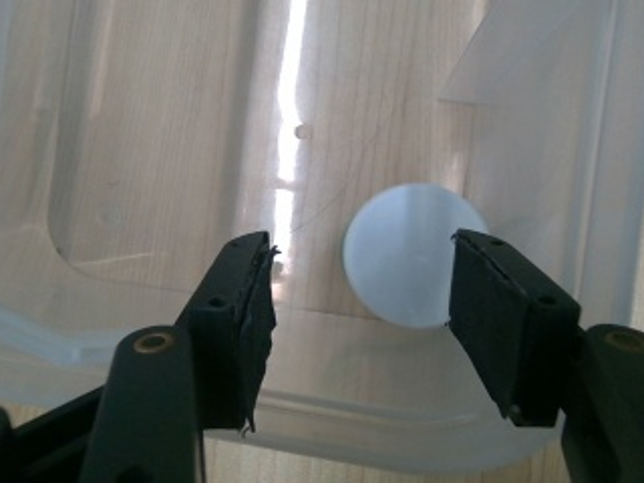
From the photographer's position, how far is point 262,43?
18.1cm

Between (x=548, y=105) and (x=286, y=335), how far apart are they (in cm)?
13.7

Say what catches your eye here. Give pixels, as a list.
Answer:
- clear box (143,151)

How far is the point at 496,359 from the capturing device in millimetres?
82

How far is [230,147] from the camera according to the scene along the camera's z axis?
0.601 feet

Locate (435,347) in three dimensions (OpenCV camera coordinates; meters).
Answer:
(0.046, 0.043, 0.178)

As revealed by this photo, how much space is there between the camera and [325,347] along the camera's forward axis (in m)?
0.182

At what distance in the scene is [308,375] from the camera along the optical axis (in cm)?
18.3

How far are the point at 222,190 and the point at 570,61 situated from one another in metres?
0.144

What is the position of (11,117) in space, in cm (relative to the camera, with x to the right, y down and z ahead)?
(-13.8, -5.5, 19.0)

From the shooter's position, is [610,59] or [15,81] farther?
[15,81]

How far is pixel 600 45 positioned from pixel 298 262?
0.141 metres

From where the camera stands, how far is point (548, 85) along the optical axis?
16.7cm

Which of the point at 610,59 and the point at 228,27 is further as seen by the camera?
the point at 228,27

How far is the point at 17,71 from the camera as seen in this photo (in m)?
0.190

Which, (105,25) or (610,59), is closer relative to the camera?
(610,59)

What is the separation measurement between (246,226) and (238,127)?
0.041 m

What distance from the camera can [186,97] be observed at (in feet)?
0.603
